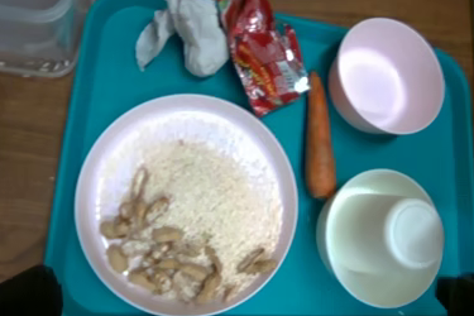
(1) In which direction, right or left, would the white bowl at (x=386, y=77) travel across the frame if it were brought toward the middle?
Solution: left
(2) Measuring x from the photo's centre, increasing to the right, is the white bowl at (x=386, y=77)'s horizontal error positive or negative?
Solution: positive
